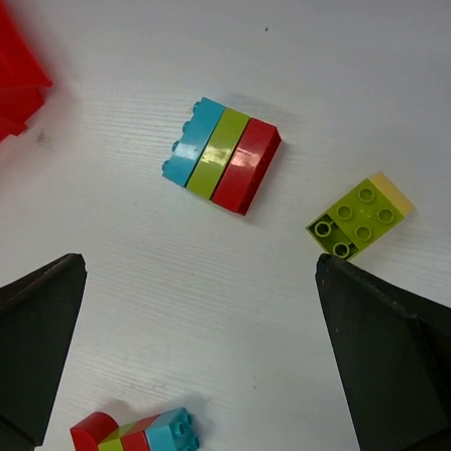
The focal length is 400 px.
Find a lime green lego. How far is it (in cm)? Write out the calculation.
Pixel: (216, 155)
Opposite edges: (197, 194), (238, 112)
Size in pixels = √((238 − 197)² + (194 − 112)²) = 92 px
True size ≈ 6.2 cm
Distance from the camera = focal length × true size / size in pixels = 400 × 6.2 / 92 = 27.0 cm
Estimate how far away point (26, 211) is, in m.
0.355
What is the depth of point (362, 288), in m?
0.106
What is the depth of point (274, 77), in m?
0.295
